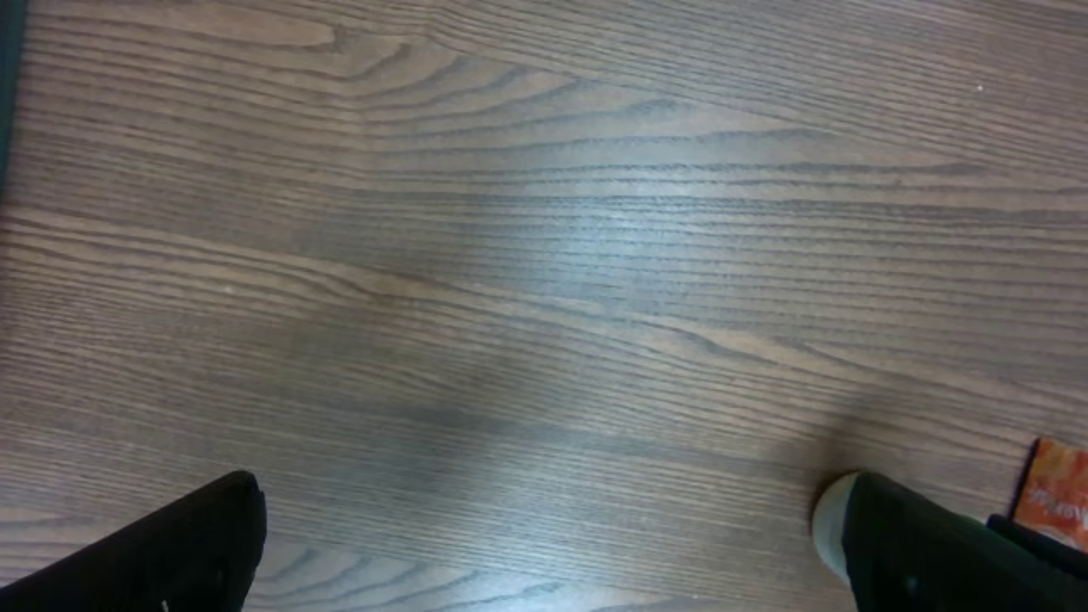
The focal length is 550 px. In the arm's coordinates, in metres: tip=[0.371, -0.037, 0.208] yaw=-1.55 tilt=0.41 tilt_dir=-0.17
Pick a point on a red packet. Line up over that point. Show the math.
Red packet: pixel (1051, 507)
Going straight down, the gripper lands at: (512, 345)
Error right in the image ≈ 0.309 m
Error up in the image ≈ -0.088 m
Image right, in the arm's axes = (cos(yaw), sin(yaw)) = (cos(-1.55), sin(-1.55)) = (0.021, -1.000)
Image up, in the arm's axes = (-sin(yaw), cos(yaw)) = (1.000, 0.021)
Move = error right * image right + error up * image up = 0.309 * (0.021, -1.000) + (-0.088) * (1.000, 0.021) = (-0.082, -0.311) m
Target = tip + move = (0.371, -0.037) + (-0.082, -0.311) = (0.289, -0.348) m
Distance to move = sqrt((-0.082)^2 + (-0.311)^2) = 0.322 m
Lined up before the move (within 0.02 m)? 0.322 >= 0.02, so no
